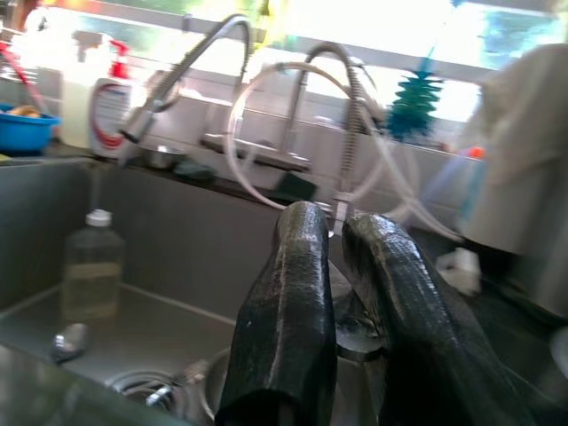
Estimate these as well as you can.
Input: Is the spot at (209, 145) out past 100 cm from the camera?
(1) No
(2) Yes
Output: 1
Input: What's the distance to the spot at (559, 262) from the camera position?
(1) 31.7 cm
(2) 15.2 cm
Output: 1
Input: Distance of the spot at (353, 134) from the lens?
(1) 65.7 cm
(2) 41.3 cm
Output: 2
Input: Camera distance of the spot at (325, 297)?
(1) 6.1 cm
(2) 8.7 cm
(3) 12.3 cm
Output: 1
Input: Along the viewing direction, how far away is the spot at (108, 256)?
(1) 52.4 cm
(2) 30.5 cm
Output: 1
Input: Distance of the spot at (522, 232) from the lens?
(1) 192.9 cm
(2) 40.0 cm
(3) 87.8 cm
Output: 2
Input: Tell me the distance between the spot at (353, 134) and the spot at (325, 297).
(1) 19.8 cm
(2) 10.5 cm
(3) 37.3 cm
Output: 3
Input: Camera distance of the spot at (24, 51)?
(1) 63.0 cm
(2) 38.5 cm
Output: 1
